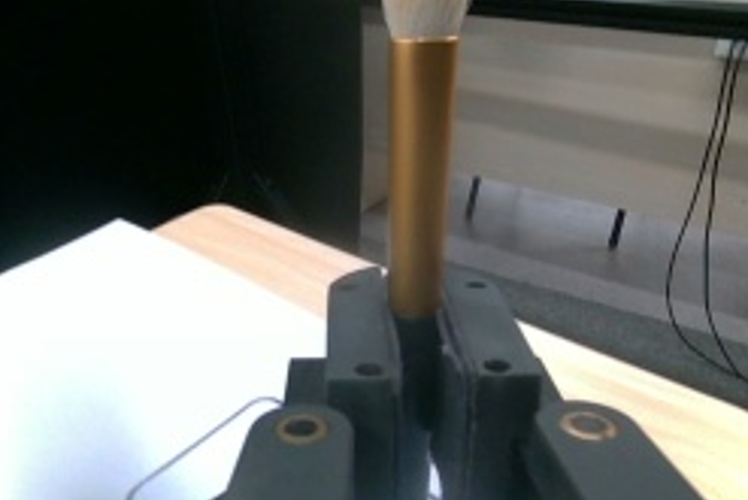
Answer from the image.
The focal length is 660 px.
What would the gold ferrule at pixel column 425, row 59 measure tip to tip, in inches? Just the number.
1.5
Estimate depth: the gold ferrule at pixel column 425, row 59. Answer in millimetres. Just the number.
80
